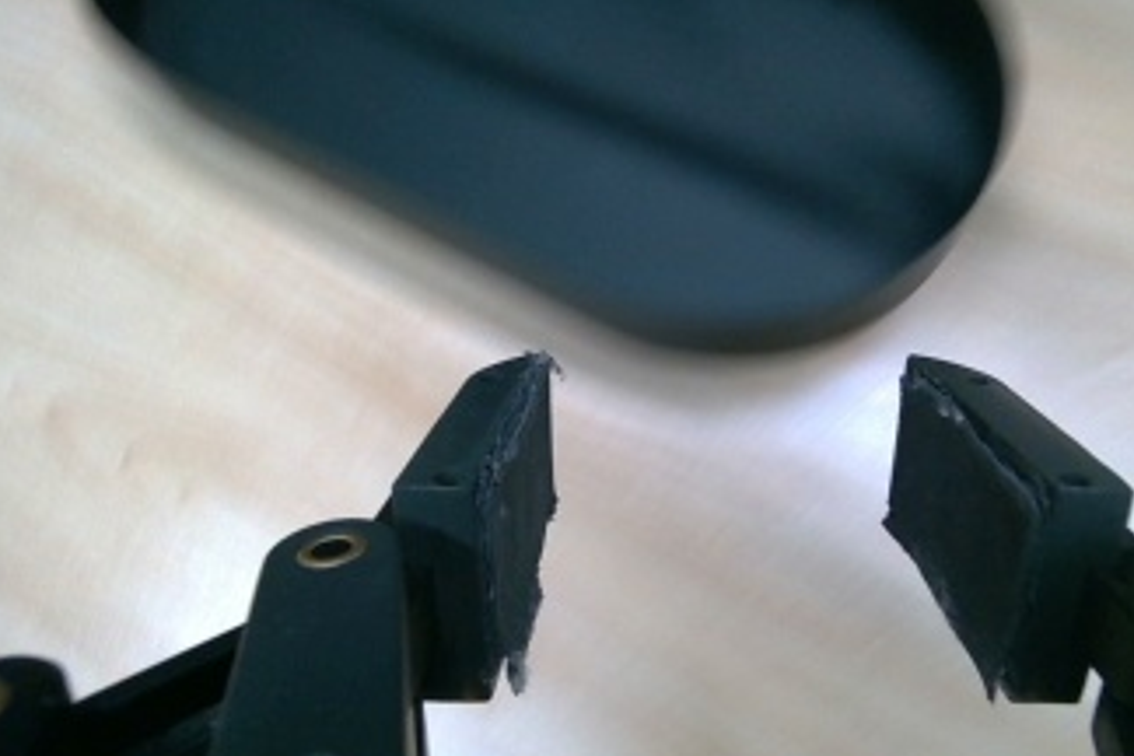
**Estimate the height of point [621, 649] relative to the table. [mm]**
It's 0 millimeters up.

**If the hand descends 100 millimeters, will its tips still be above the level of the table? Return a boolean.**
False.

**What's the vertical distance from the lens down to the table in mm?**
It's 193 millimeters up.

